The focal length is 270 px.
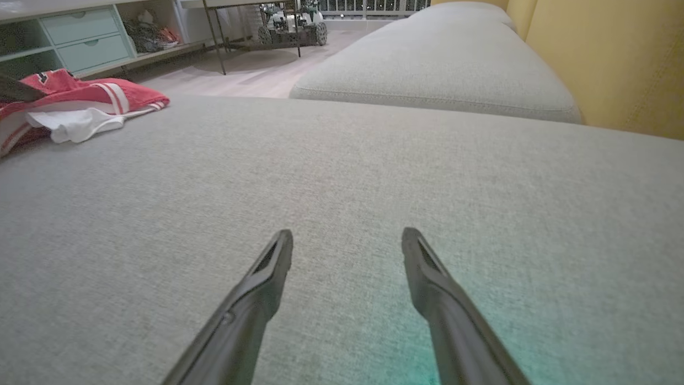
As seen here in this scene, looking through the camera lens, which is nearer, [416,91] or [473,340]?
[473,340]

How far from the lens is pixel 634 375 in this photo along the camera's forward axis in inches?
3.53

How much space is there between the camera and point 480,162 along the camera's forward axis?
0.674 feet

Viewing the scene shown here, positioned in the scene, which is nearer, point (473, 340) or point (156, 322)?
point (473, 340)

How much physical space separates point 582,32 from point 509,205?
68.5cm

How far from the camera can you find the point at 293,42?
2744 mm

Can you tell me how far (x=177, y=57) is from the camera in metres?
2.75

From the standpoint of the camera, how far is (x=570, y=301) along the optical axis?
114 mm

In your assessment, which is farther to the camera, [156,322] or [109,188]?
[109,188]

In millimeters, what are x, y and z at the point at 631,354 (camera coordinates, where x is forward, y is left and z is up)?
(95, -113, -63)

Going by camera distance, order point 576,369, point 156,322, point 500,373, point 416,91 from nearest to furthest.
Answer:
1. point 500,373
2. point 576,369
3. point 156,322
4. point 416,91

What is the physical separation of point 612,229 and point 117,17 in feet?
8.68

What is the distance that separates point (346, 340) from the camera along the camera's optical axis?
107 millimetres

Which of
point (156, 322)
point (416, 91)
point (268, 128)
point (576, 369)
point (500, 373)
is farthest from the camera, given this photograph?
point (416, 91)

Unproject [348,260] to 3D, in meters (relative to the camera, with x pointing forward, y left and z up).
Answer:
(0.137, -0.004, -0.035)

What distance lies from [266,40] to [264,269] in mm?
3204

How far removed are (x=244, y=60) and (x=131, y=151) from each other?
101.03 inches

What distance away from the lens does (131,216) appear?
17.6 centimetres

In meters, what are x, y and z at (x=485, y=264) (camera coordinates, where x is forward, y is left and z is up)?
(0.131, -0.071, -0.035)

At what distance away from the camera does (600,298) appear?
11.4 centimetres

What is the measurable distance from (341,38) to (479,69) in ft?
10.14

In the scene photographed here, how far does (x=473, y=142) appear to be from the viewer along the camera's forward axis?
0.24 meters

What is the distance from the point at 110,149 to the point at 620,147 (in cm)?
46.3
